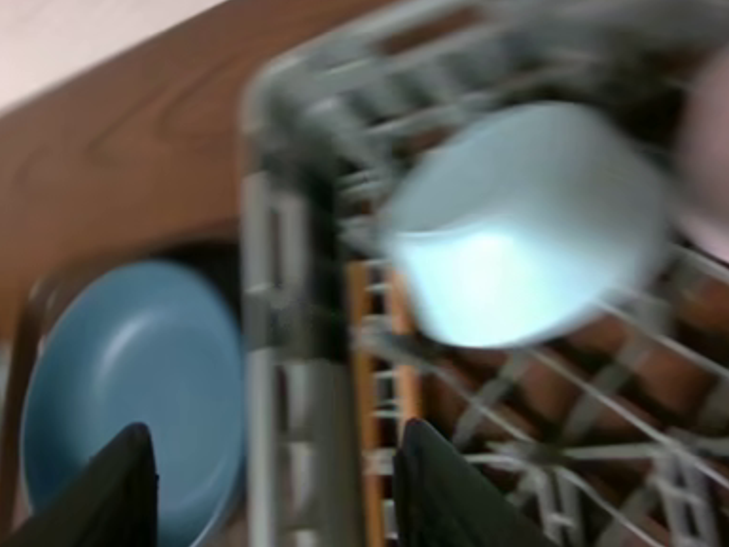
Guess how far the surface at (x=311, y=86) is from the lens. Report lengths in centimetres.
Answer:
approximately 34.6cm
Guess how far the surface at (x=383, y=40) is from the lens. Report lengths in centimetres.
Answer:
approximately 31.9cm
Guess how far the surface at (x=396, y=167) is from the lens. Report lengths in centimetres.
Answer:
approximately 38.4cm
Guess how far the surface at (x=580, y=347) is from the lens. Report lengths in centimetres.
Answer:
approximately 32.1cm
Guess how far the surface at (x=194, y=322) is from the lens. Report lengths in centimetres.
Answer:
approximately 41.8cm
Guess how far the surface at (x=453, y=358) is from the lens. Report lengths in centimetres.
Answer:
approximately 34.3cm
